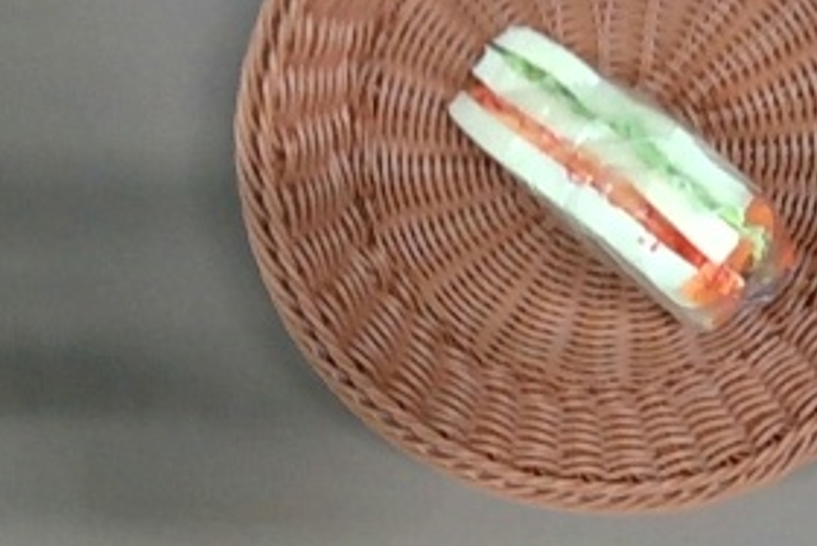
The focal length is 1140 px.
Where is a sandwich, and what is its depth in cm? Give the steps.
Location: (599, 156)
Opposite edges: (577, 232), (672, 121)
Span in pixels = sqrt((672 - 577)**2 + (232 - 121)**2) = 146 px
Physical span ~ 5.1 cm
Depth = focal length * physical span / span in pixels = 1140 * 5.1 / 146 = 39.8 cm
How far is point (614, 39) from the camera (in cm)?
46.6
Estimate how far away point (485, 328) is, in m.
0.500
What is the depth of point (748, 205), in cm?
36.9
